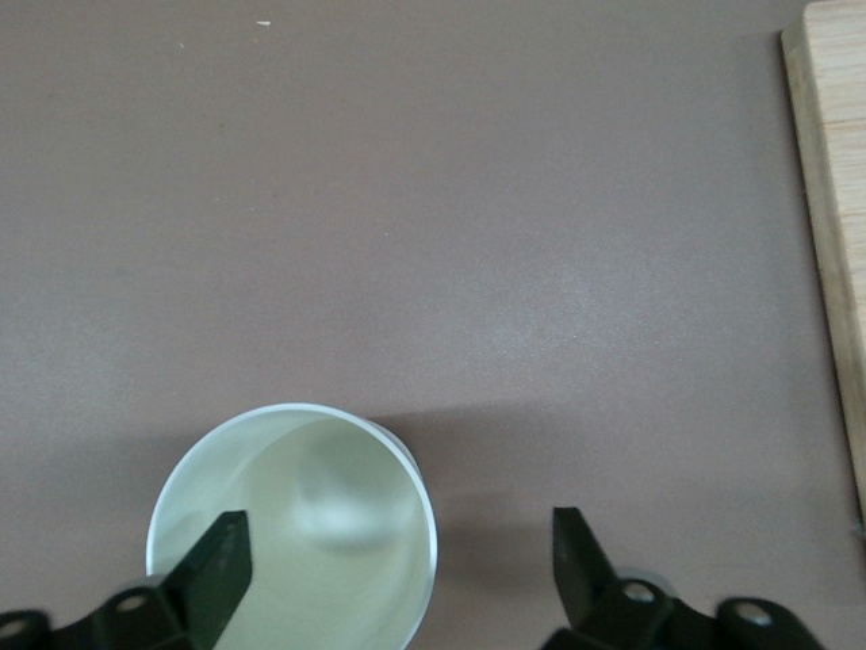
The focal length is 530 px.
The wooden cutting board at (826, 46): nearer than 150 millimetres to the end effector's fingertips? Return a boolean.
False
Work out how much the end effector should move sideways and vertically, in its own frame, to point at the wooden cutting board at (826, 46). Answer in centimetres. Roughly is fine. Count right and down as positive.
17, -17
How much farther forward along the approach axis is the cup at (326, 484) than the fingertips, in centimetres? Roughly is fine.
5
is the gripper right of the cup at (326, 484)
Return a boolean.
True
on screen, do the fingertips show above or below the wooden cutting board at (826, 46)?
Below
